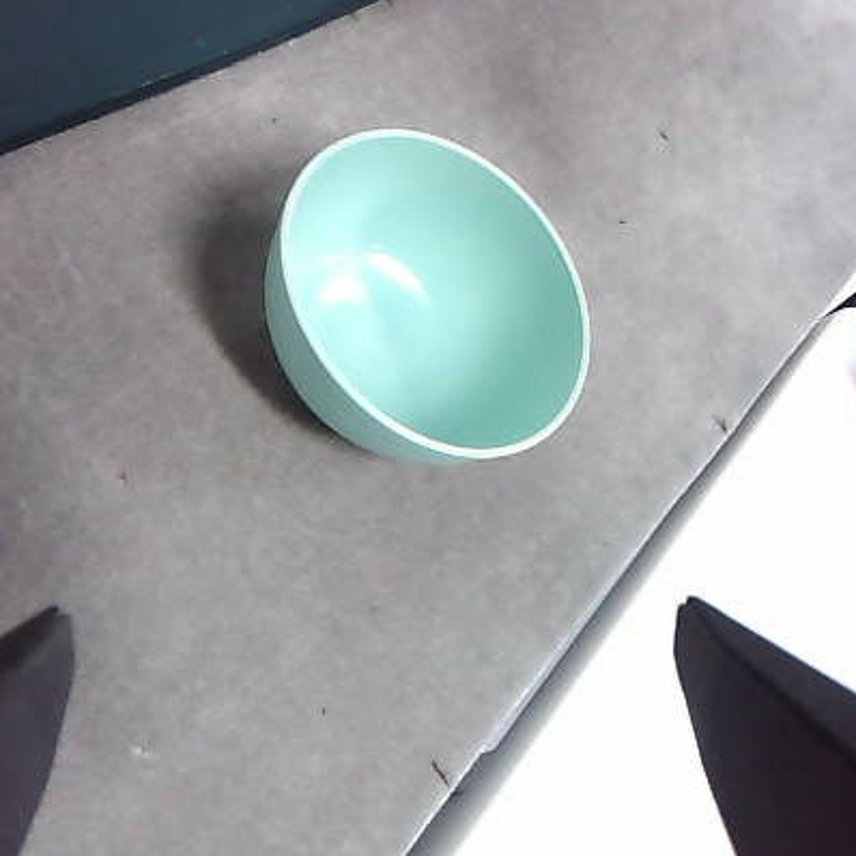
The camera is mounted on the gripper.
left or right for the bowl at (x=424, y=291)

right

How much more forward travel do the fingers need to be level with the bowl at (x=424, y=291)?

10.7 in

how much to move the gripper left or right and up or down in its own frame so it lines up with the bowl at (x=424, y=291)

right by 0.7 in and down by 1.0 in

